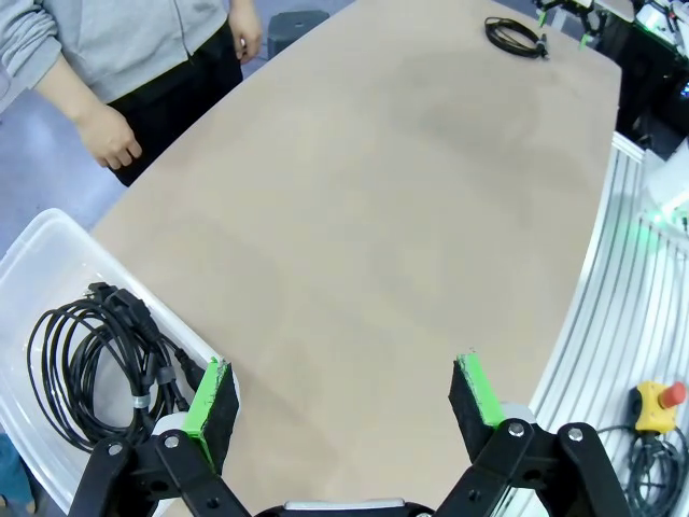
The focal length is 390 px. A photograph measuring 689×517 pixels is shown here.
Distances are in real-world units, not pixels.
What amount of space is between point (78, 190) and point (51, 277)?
5.393 feet

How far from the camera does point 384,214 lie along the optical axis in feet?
1.586

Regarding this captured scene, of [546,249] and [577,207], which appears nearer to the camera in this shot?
[546,249]

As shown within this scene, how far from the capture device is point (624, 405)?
0.510 m

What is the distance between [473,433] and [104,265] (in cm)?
37.4

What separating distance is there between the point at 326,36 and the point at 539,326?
2.038ft

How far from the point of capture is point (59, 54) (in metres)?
0.422

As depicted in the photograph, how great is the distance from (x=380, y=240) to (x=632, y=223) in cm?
59.7

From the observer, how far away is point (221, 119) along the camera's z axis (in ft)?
1.834

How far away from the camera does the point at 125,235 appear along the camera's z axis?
0.474 m

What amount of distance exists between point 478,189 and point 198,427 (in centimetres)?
48.7

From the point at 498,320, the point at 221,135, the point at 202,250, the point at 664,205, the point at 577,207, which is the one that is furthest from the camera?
the point at 664,205

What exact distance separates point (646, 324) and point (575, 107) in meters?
0.427

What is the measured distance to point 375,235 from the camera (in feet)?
1.547

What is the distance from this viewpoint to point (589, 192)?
50.7 cm

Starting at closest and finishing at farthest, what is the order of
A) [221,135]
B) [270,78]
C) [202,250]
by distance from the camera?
[202,250] < [221,135] < [270,78]

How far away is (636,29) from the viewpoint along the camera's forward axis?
1088mm

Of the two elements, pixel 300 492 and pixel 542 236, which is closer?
pixel 300 492

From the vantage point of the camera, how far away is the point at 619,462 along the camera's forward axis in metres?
0.466

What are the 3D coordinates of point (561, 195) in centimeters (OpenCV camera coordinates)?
(31.7, -10.2, 50.3)

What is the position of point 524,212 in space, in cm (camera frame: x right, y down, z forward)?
(24.6, -7.2, 48.8)

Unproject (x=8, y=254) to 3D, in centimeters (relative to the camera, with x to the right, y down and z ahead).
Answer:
(-39.4, -1.2, 33.4)
